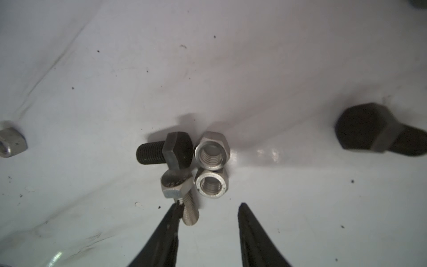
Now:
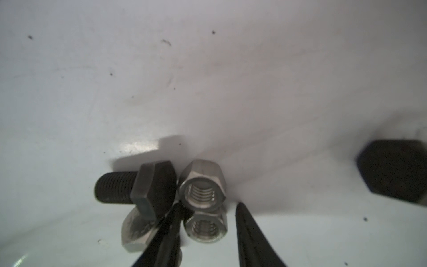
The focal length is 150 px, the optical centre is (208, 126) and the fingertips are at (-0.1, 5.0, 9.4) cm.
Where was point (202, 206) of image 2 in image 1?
[210, 167]
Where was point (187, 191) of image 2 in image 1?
[200, 154]
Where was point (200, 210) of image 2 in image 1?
[210, 168]
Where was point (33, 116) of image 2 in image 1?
[95, 104]
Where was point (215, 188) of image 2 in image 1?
[220, 152]
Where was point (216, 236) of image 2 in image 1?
[219, 192]
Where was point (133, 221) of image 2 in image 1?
[169, 176]
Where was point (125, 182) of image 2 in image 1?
[157, 147]
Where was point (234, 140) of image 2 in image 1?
[234, 115]
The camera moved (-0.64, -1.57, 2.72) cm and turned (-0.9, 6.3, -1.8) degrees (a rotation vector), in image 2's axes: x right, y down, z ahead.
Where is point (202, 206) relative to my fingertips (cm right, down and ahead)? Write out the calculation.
Same point in image 1: (210, 167)
Lens distortion: small
With the camera's turn undone = (210, 167) rotated by (0.9, -6.3, 1.8) degrees = (192, 164)
Parallax in y = 164 − 206 = -42 px
Pixels from centre = 164 − 126 = 38 px
Depth = (focal length × move down − pixels from centre × move ahead) / parallax = (150 × (-1.57) − 38 × 2.72) / (-42) = (-235.5 − 103.36) / (-42) = -338.86 / (-42) = 8.1 cm
Right of the camera ≈ -0.3 cm
Down from the camera ≈ 4.1 cm
From the fingertips = (right, down, depth) − fingertips = (-0.3, 4.1, 8.1) − (-0.1, 5.0, 9.4) = (-0.2, -0.9, -1.3) cm
Between the fingers? maybe
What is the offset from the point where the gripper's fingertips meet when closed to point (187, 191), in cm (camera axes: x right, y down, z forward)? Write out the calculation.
Same point in image 1: (200, 154)
Lens distortion: small
With the camera's turn undone = (200, 154) rotated by (0.9, -6.3, 1.8) degrees = (182, 151)
Parallax in y = 151 − 191 = -40 px
Pixels from centre = 151 − 126 = 25 px
Depth = (focal length × move down − pixels from centre × move ahead) / parallax = (150 × (-1.57) − 25 × 2.72) / (-40) = (-235.5 − 68) / (-40) = -303.5 / (-40) = 7.6 cm
Right of the camera ≈ -1.1 cm
Down from the camera ≈ 3.1 cm
From the fingertips = (right, down, depth) − fingertips = (-1.1, 3.1, 7.6) − (-0.1, 5.0, 9.4) = (-1.0, -1.9, -1.8) cm
Between the fingers? no
